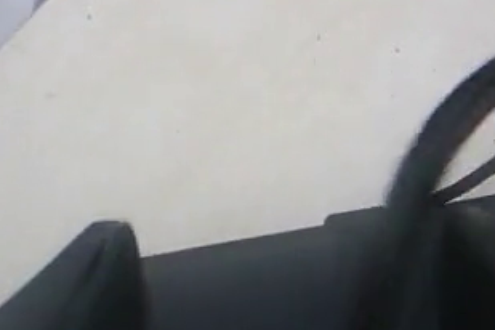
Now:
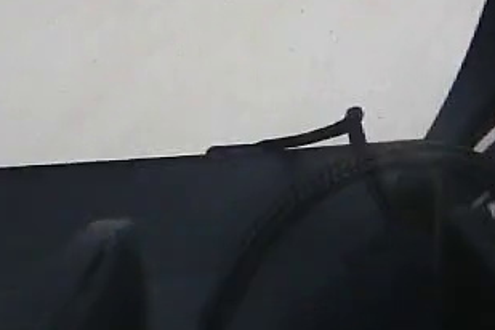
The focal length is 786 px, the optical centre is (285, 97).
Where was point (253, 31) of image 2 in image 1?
[348, 75]
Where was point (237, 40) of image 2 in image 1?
[332, 88]
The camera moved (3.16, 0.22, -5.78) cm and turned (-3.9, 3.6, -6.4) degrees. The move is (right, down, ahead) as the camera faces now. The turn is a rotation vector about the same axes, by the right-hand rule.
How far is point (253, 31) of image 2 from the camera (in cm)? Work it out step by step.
Match in image 1: (348, 75)
Lens distortion: small
Corrected for the turn = (348, 75) rotated by (3.9, -3.6, 6.4) degrees = (304, 26)
Shift in x = 304 - 253 = 51 px
Pixels from centre = 304 - 285 = 19 px
Depth = (focal length × move right - pixels from centre × move ahead) / shift = (786 × 3.16 - 19 × (-5.78)) / 51 = (2483.76 - (-109.82)) / 51 = 2593.58 / 51 = 50.9 cm
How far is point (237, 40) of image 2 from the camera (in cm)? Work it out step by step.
Match in image 1: (332, 88)
Lens distortion: small
Corrected for the turn = (332, 88) rotated by (3.9, -3.6, 6.4) degrees = (286, 37)
Shift in x = 286 - 237 = 49 px
Pixels from centre = 286 - 285 = 1 px
Depth = (focal length × move right - pixels from centre × move ahead) / shift = (786 × 3.16 - 1 × (-5.78)) / 49 = (2483.76 - (-5.78)) / 49 = 2489.54 / 49 = 50.8 cm
